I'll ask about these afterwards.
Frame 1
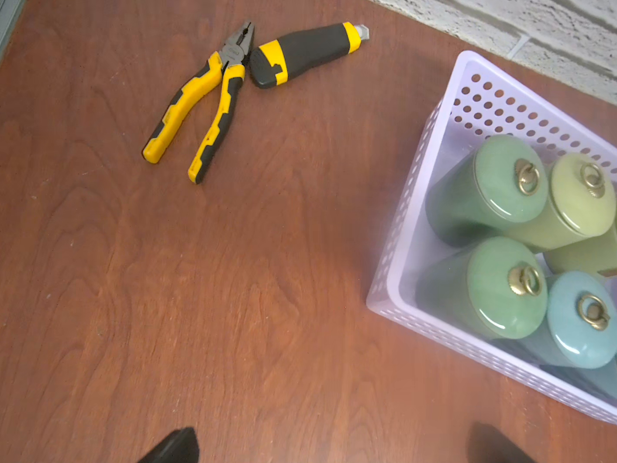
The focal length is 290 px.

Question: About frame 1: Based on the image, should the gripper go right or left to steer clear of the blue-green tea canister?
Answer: left

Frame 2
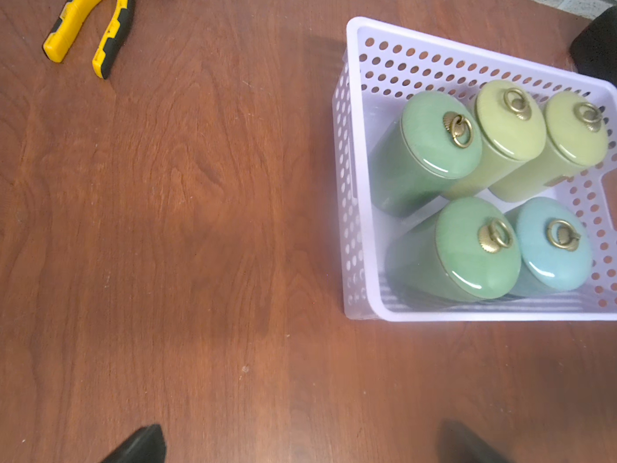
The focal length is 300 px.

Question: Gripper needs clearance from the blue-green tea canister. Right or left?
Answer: left

